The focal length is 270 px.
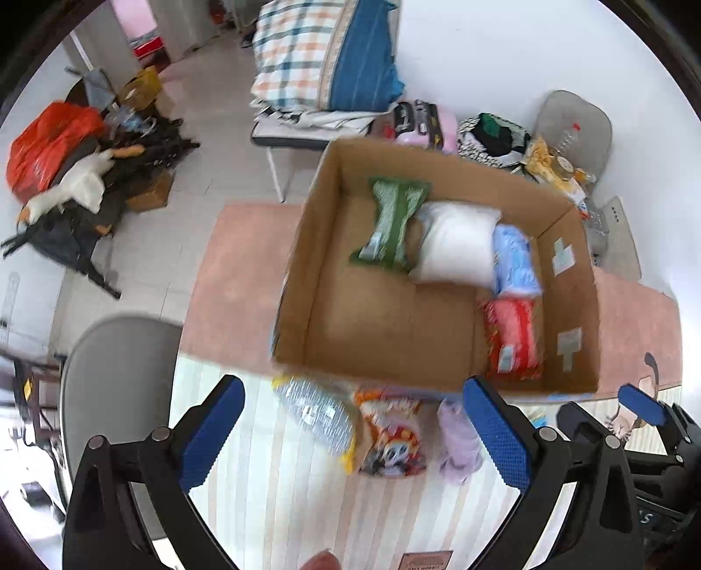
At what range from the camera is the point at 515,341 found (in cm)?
27.9

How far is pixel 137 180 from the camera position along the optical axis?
45.18 inches

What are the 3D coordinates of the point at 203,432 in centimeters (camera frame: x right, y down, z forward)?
(-5.1, 4.6, 7.3)

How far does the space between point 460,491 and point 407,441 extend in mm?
144

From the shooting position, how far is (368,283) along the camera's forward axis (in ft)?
1.16

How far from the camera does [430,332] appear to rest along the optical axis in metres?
0.33

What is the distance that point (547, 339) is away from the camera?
304mm

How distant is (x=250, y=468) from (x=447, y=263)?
0.37 metres

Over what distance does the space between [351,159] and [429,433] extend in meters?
0.37

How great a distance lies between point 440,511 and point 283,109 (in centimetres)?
118.0

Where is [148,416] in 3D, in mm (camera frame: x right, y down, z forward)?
(-303, 175, 282)

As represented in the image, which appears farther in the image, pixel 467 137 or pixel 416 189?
pixel 467 137

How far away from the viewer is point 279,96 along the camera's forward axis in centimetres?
73.9

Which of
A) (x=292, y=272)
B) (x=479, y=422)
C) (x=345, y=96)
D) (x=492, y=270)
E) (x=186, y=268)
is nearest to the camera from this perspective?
(x=479, y=422)

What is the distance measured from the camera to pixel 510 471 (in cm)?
6.6

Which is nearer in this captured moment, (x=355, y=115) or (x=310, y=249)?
(x=310, y=249)

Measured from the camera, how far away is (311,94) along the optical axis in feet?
2.39

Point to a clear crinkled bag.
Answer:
[316, 412]
